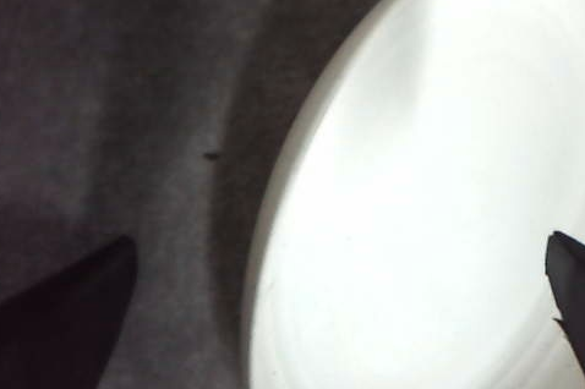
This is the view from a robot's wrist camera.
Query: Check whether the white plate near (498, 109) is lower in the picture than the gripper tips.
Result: Nope.
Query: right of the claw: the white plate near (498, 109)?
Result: Yep.
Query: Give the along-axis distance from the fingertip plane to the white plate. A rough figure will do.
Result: ~7 cm.
